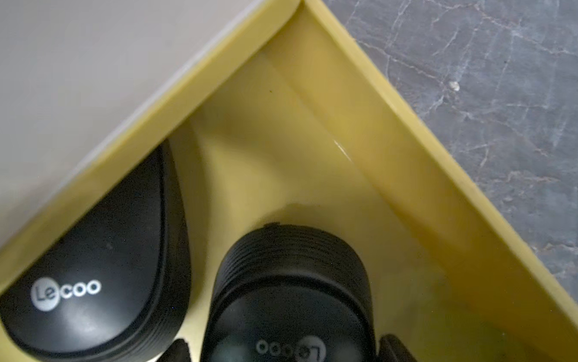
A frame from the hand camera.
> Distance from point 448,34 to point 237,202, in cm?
11.3
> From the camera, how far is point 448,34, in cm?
13.1
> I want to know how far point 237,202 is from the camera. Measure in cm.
12.0
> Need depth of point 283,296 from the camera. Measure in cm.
8.2
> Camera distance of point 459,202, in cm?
6.6
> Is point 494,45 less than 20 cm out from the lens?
Yes
